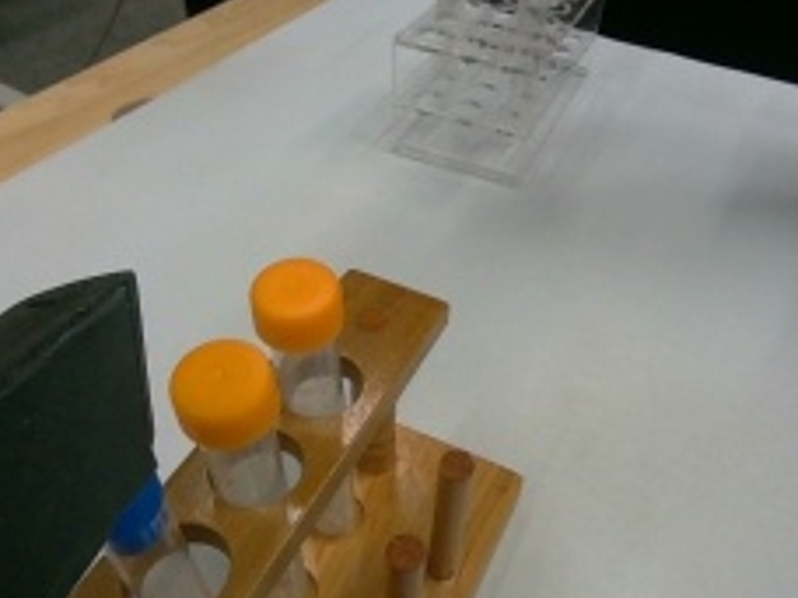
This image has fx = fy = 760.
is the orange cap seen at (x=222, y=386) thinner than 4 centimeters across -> yes
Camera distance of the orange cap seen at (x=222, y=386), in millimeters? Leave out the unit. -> 152
